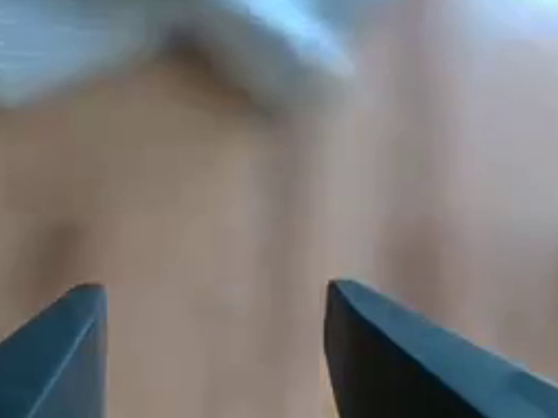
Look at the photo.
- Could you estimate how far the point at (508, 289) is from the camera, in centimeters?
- 29.9 cm.
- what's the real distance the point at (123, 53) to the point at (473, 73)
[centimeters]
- 17.2 cm.
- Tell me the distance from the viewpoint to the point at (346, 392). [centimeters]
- 10.0 cm.
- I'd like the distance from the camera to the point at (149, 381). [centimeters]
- 18.8 cm.
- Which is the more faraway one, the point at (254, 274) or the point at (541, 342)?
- The point at (541, 342).
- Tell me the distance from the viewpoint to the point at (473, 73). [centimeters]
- 32.1 cm.
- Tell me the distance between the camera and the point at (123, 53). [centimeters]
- 20.6 cm.
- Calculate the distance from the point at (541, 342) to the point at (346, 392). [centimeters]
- 22.6 cm.
